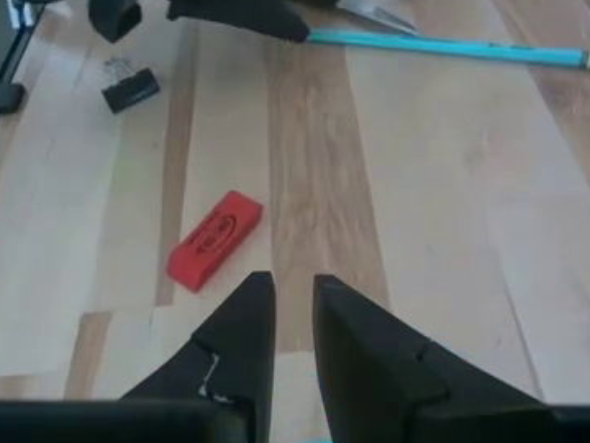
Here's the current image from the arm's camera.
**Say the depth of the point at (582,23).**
~29.0 cm

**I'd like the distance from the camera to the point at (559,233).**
~22.0 cm

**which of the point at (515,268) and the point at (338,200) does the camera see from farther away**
The point at (338,200)

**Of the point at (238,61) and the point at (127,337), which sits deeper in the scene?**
The point at (238,61)

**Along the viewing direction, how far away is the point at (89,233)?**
~26.0 cm

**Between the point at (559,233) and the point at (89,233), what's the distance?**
~21.1 cm

